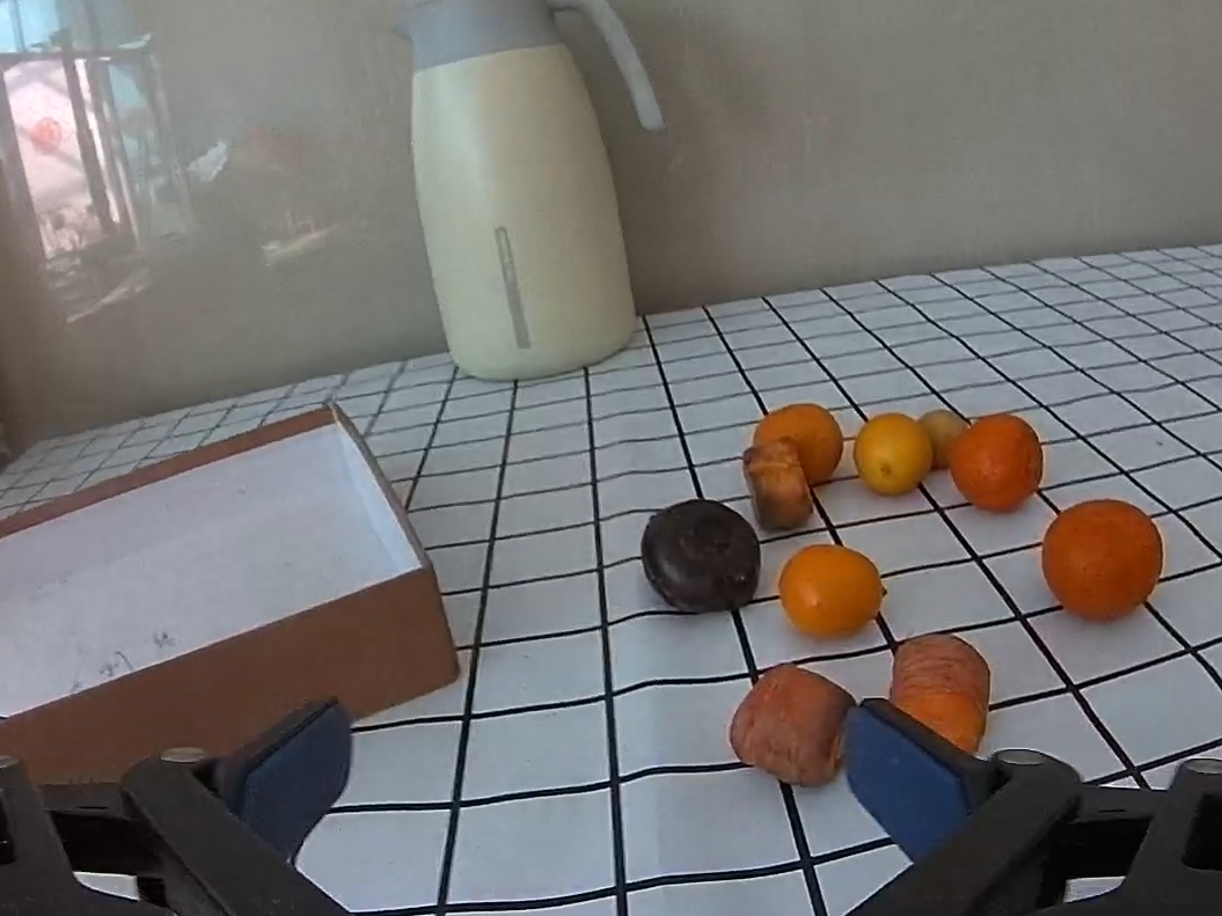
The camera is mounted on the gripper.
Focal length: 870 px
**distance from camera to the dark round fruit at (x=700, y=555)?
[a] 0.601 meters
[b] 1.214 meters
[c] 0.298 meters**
c

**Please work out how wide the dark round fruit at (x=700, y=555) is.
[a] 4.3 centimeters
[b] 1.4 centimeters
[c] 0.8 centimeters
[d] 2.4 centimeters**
a

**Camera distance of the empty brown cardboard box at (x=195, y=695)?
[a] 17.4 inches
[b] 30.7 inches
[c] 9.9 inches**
c

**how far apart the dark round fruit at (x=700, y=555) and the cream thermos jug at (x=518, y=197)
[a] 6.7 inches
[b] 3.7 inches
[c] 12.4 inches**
c

